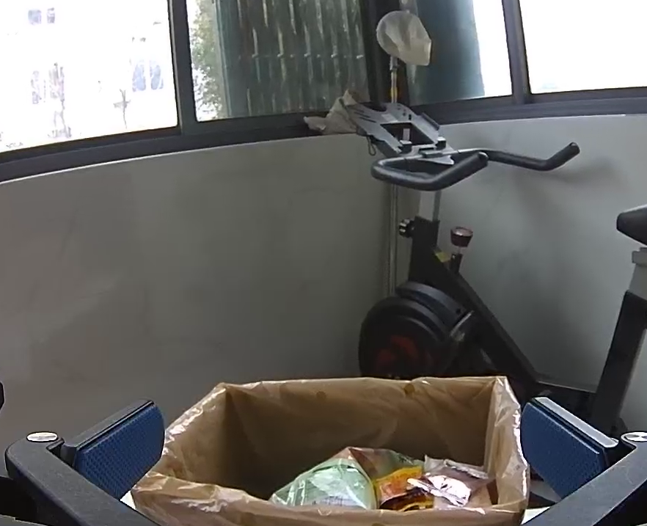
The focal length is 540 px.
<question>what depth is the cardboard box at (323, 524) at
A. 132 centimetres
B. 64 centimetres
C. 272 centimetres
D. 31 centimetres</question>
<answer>D. 31 centimetres</answer>
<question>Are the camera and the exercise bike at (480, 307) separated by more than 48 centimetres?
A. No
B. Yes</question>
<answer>B. Yes</answer>
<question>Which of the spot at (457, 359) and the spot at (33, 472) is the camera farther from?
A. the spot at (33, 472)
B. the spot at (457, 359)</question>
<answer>B. the spot at (457, 359)</answer>
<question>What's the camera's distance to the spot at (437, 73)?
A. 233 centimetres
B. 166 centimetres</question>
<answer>B. 166 centimetres</answer>
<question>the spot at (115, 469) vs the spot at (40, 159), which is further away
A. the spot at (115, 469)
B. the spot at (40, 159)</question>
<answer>B. the spot at (40, 159)</answer>
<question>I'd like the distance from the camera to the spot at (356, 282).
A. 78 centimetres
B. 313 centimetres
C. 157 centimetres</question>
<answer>C. 157 centimetres</answer>
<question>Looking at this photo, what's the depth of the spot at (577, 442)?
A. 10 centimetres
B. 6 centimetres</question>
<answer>A. 10 centimetres</answer>
